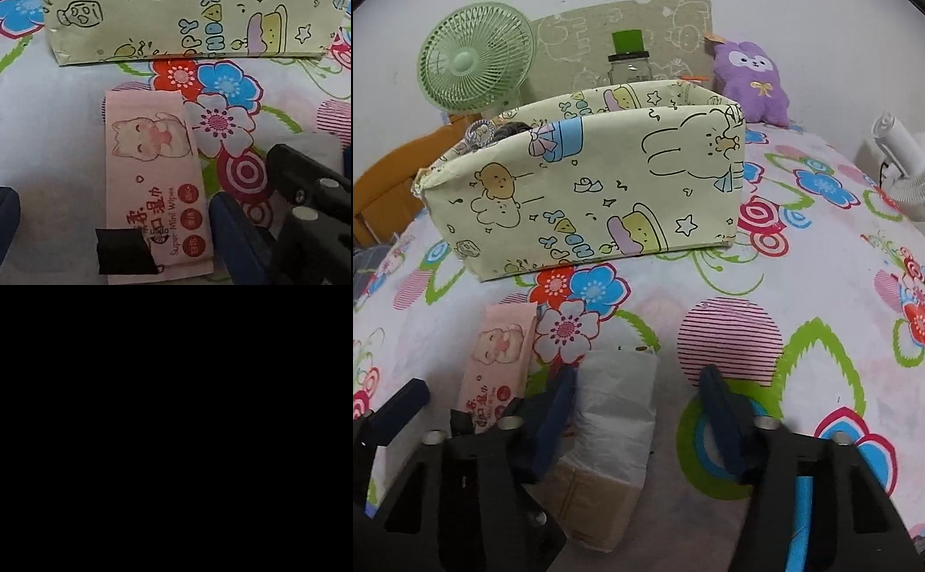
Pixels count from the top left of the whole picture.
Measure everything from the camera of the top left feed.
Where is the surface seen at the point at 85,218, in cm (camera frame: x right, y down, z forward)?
(-3.5, 3.1, 11.7)

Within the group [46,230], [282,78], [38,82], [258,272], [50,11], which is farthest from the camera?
[282,78]

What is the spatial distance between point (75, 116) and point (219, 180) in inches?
3.02

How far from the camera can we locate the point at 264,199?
0.135 metres

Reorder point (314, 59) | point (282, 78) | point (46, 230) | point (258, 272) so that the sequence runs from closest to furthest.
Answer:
point (258, 272) < point (46, 230) < point (282, 78) < point (314, 59)

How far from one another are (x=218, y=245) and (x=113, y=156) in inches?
2.22

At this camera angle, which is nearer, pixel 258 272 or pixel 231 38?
pixel 258 272

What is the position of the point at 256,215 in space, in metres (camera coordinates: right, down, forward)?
(0.036, 0.032, 0.130)

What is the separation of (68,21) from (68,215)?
0.310 feet

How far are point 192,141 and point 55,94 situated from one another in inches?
3.04

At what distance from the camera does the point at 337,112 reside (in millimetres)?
178

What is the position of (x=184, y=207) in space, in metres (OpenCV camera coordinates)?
(0.004, 0.026, 0.122)

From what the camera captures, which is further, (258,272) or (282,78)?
(282,78)

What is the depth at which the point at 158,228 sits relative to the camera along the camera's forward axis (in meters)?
0.116

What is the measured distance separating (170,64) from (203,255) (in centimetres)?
11.3

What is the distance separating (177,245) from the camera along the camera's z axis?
0.374ft

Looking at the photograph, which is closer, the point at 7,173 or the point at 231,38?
the point at 7,173

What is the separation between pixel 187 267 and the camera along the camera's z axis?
0.362 ft

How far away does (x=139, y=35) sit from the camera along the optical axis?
0.517 ft

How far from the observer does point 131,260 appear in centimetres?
10.9

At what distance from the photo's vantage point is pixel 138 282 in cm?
10.5

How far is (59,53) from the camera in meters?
0.159
